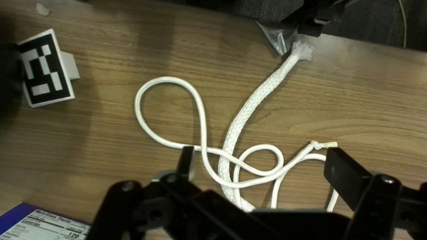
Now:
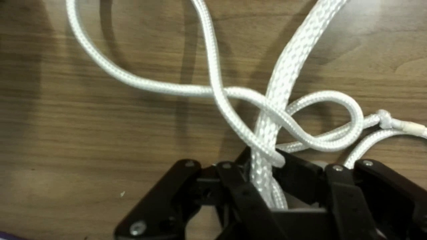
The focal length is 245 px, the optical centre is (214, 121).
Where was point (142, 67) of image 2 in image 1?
[150, 121]
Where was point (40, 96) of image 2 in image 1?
[89, 134]
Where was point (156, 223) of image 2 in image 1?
on the gripper
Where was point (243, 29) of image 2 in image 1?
[208, 103]
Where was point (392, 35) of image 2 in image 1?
[287, 111]
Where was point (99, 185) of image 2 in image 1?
hidden
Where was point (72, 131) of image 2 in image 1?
[107, 154]
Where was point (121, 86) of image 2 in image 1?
[137, 130]
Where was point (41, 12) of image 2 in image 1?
[95, 88]
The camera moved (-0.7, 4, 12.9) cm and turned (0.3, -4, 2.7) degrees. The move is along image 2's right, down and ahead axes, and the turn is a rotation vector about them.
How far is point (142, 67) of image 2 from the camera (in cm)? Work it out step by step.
In image 1: (150, 121)
Lens distortion: small
With the camera's turn undone = (150, 121) rotated by (-0.3, 4, -2.7) degrees = (168, 125)
Shift in y = 125 - 67 = 58 px
Pixels from centre = 125 - 121 = 4 px
Depth = (focal length * move down - pixels from centre * move ahead) / shift = (245 * 4 - 4 * 12.9) / 58 = (980 - 51.6) / 58 = 928.4 / 58 = 16.0 cm
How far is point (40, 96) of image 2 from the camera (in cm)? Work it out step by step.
In image 1: (89, 134)
Lens distortion: small
With the camera's turn undone = (89, 134) rotated by (-0.3, 4, -2.7) degrees = (111, 140)
Shift in x = 111 - 40 = 71 px
Pixels from centre = 111 - 214 = -103 px
Depth = (focal length * move right - pixels from centre * move ahead) / shift = (245 * (-0.7) - (-103) * 12.9) / 71 = (-171.5 - (-1328.7)) / 71 = 1157.2 / 71 = 16.3 cm
